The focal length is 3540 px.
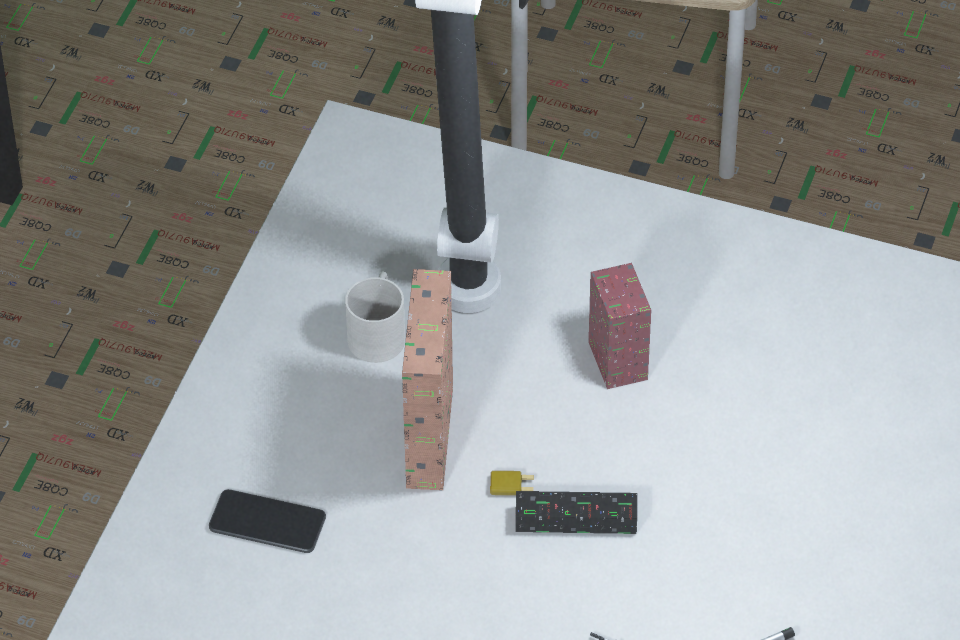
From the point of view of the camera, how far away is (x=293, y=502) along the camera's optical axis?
5101mm

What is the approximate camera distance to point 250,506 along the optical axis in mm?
5086

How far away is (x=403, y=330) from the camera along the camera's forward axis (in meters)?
5.257

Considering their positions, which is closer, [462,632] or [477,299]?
[462,632]

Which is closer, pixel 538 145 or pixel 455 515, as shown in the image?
pixel 455 515

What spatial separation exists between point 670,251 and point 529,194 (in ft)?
0.802

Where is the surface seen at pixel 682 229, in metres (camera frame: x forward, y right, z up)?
(5.430, 0.311, 0.139)

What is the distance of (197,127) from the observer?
21.309 feet

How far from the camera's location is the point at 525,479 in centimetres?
511.6

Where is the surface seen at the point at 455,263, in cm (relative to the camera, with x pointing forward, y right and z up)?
(527.6, -3.7, 8.4)

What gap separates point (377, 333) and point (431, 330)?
27.0cm

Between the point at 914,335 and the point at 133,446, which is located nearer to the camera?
the point at 914,335

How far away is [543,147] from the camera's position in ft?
21.189

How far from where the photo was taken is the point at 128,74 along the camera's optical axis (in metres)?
6.582

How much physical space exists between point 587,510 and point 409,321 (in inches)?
14.82

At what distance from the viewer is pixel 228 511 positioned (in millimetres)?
5081

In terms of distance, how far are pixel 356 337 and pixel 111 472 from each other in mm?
903
